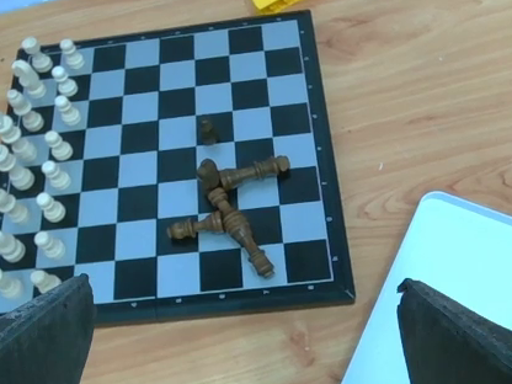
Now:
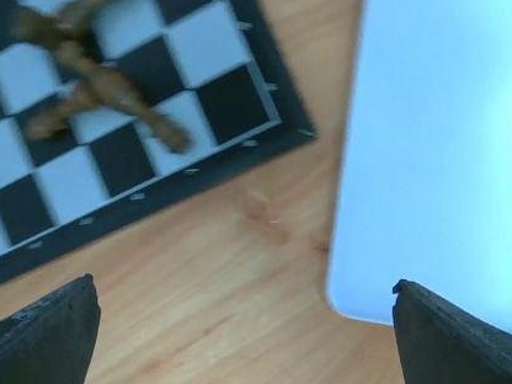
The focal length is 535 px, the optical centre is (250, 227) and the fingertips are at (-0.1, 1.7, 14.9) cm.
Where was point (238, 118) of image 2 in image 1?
[308, 270]
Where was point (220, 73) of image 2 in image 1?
[307, 240]
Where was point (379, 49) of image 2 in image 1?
[407, 263]
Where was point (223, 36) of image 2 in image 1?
[315, 221]
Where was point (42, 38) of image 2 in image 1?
[208, 181]
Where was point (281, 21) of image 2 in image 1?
[350, 227]
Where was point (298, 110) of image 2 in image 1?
[349, 278]
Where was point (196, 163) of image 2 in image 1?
[271, 287]
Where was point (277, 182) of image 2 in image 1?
[317, 323]
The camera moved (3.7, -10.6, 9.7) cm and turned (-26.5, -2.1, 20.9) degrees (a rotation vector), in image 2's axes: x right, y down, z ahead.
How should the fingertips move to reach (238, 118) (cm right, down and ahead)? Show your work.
In image 1: (308, 270)
Lens distortion: small
Corrected for the turn = (308, 270) rotated by (26.5, 2.1, -20.9) degrees = (298, -13)
Disparity in y = -13 - 118 = -131 px
Pixels from centre = -13 - 227 = -240 px
Depth = (focal length * move down - pixels from centre * move ahead) / disparity = (535 * (-10.6) - (-240) * 9.7) / (-131) = (-5671 - (-2328)) / (-131) = -3343 / (-131) = 25.5 cm
Right of the camera = (x - centre x) * depth / focal length = (238 - 250) * 25.5 / 535 = -0.6 cm
Down from the camera = (y - centre y) * depth / focal length = (118 - 227) * 25.5 / 535 = -5.2 cm
Offset = (right, down, depth) - fingertips = (-0.6, -5.2, 25.5) - (-0.1, 1.7, 14.9) = (-0.5, -6.9, 10.6) cm
Between the fingers? no
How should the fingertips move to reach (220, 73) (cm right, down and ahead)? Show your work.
In image 1: (307, 240)
Lens distortion: small
Corrected for the turn = (307, 240) rotated by (26.5, 2.1, -20.9) degrees = (286, -47)
Disparity in y = -47 - 73 = -120 px
Pixels from centre = -47 - 227 = -274 px
Depth = (focal length * move down - pixels from centre * move ahead) / disparity = (535 * (-10.6) - (-274) * 9.7) / (-120) = (-5671 - (-2657.8)) / (-120) = -3013.2 / (-120) = 25.1 cm
Right of the camera = (x - centre x) * depth / focal length = (220 - 250) * 25.1 / 535 = -1.4 cm
Down from the camera = (y - centre y) * depth / focal length = (73 - 227) * 25.1 / 535 = -7.2 cm
Offset = (right, down, depth) - fingertips = (-1.4, -7.2, 25.1) - (-0.1, 1.7, 14.9) = (-1.3, -8.9, 10.2) cm
Between the fingers? no
